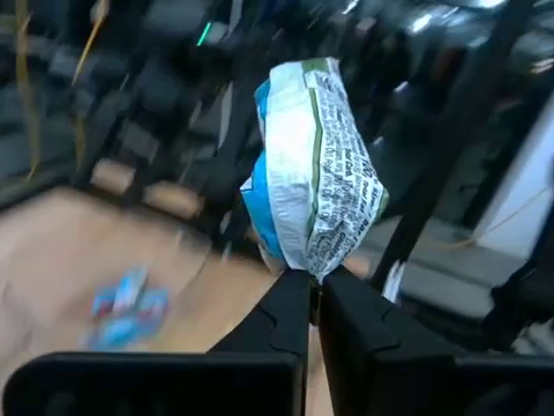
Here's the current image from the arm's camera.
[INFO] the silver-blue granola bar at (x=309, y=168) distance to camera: 0.1 metres
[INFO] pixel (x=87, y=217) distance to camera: 0.8 metres
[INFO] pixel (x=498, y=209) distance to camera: 3.1 metres
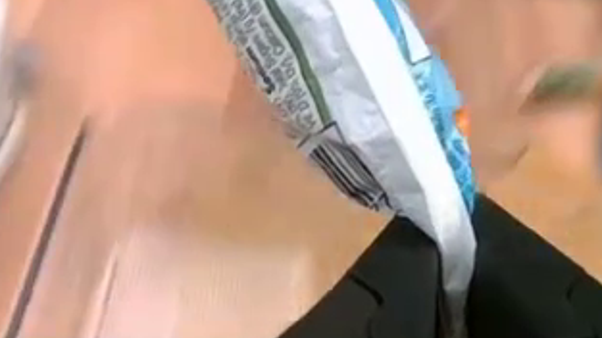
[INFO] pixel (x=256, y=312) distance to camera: 0.4 metres
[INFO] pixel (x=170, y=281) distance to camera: 0.4 metres
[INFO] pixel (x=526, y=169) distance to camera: 0.5 metres
